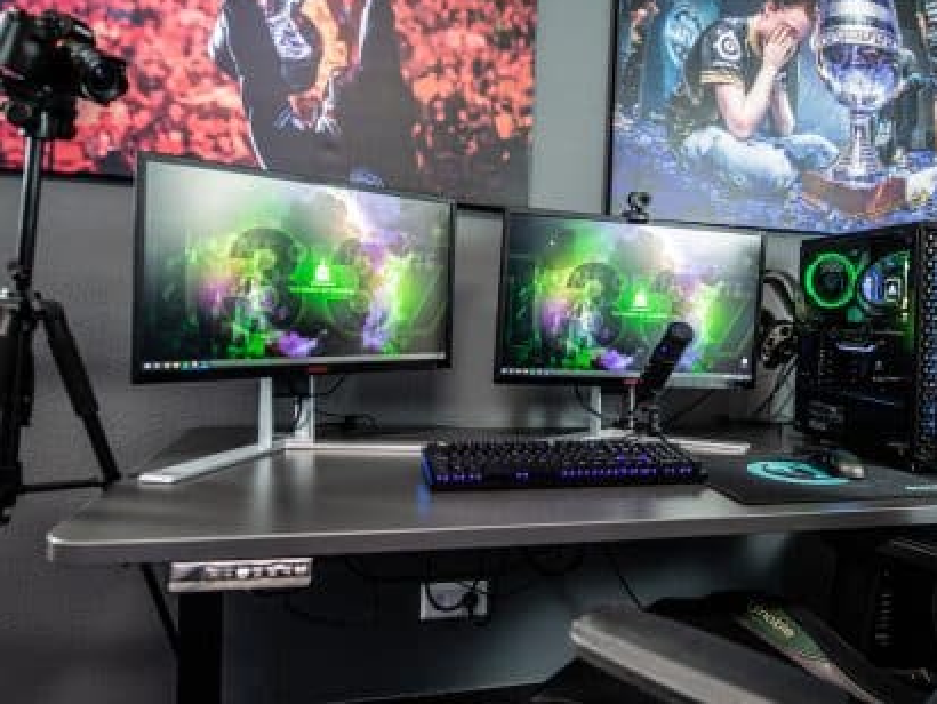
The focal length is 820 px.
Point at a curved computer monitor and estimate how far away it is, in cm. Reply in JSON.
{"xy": [284, 275], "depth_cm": 132.0}
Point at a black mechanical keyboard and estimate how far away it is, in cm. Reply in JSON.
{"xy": [558, 462], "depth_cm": 120.7}
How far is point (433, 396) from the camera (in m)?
1.726
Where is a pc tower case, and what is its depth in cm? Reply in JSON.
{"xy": [910, 344], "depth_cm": 138.4}
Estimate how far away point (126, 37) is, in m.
1.520
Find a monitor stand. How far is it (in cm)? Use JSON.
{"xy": [270, 442], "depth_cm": 138.4}
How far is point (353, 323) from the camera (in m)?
1.411
